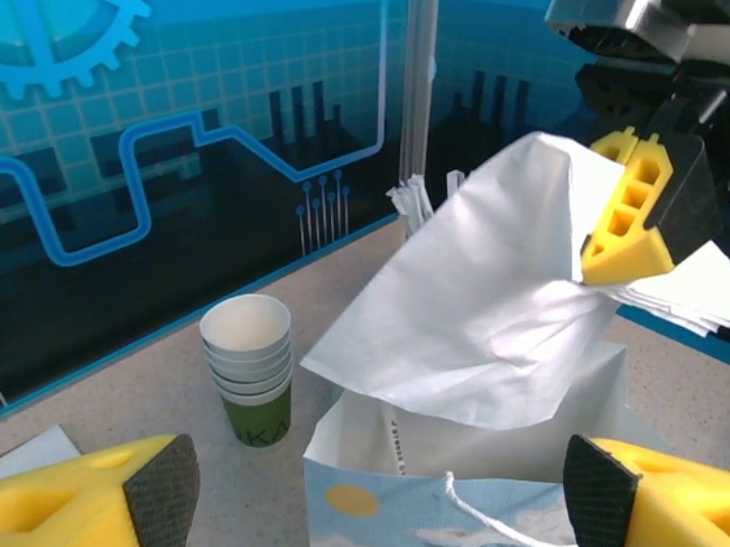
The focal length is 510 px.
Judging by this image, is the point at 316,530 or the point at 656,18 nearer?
the point at 656,18

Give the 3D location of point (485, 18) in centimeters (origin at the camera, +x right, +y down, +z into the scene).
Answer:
(19.9, -42.0, 83.0)

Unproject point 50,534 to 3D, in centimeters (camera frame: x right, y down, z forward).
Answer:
(-3.7, 3.1, 6.0)

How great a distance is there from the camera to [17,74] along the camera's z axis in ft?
1.751

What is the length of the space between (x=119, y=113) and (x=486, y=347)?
57.3 cm

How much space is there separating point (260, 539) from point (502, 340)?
1.288 feet

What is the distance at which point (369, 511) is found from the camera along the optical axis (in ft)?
0.912

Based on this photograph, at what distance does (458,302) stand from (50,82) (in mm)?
554

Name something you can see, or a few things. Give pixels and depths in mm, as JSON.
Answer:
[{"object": "bag", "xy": [400, 538], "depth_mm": 291}, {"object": "white napkin", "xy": [479, 304], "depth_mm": 224}]

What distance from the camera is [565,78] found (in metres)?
0.778

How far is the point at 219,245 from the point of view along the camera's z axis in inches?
31.71

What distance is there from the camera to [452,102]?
0.937 metres

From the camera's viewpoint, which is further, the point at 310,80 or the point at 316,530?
the point at 310,80

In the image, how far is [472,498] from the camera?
25.7 cm

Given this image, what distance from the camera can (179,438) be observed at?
86 mm

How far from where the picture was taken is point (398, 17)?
2.873ft

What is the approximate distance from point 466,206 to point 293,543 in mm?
430

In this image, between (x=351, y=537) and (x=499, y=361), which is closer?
(x=499, y=361)
